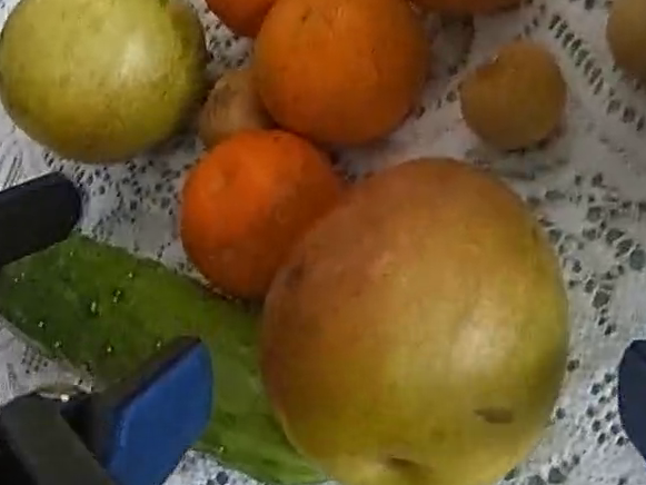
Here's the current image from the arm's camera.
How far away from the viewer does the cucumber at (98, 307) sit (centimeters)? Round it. Roughly 20 centimeters.
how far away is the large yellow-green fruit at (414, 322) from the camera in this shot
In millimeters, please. Roughly 132 millimeters.
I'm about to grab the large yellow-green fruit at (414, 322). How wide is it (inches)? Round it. Roughly 2 inches.
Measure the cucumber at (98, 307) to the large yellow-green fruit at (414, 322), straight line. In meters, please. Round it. Roughly 0.10 meters.
